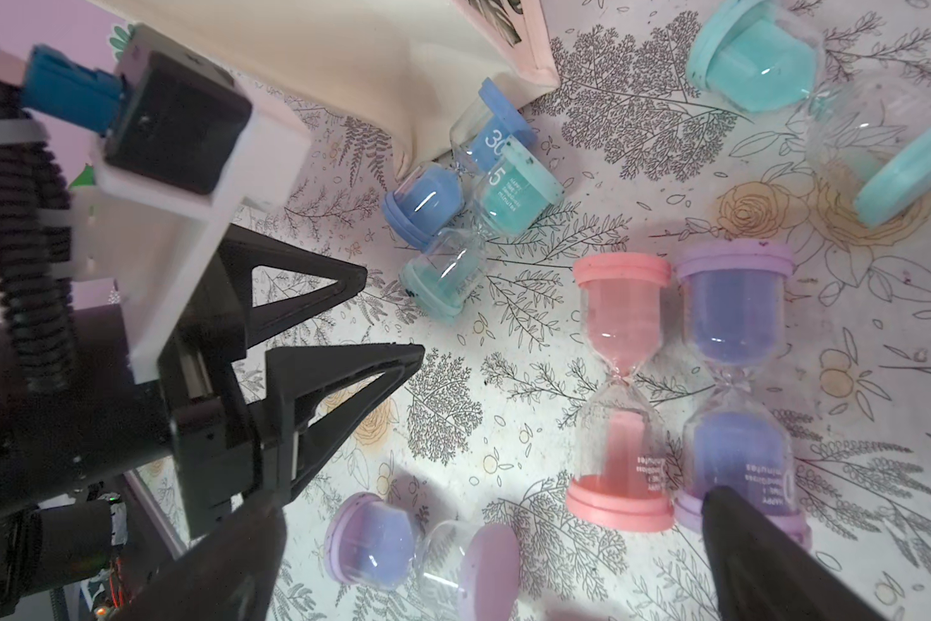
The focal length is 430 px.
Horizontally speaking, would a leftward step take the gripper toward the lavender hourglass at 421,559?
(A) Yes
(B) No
(A)
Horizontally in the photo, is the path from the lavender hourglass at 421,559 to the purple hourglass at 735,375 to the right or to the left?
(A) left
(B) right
(B)
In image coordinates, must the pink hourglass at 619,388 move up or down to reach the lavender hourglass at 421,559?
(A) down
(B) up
(A)
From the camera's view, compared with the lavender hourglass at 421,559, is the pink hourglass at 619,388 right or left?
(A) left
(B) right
(B)
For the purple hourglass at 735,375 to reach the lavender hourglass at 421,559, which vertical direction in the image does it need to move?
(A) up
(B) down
(B)
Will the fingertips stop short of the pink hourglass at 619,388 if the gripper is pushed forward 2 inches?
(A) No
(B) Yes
(B)
